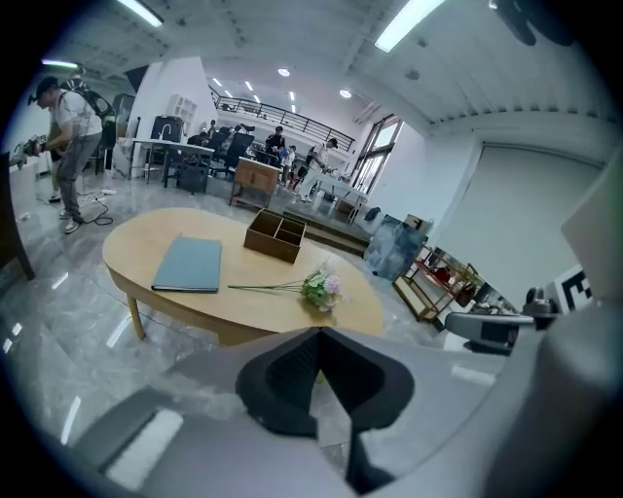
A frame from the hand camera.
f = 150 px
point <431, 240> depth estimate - 167.1cm.
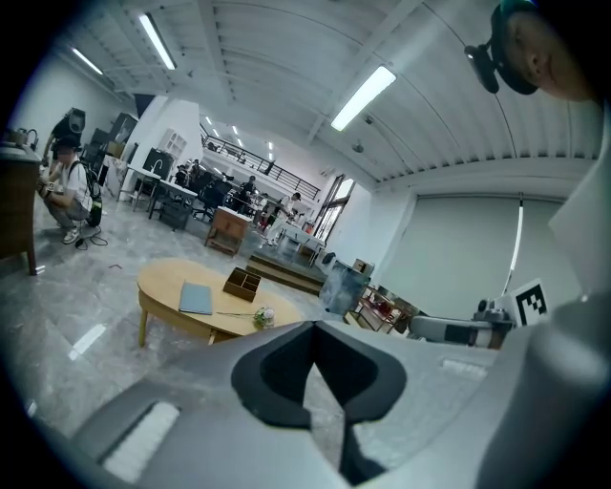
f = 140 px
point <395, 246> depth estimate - 218.6cm.
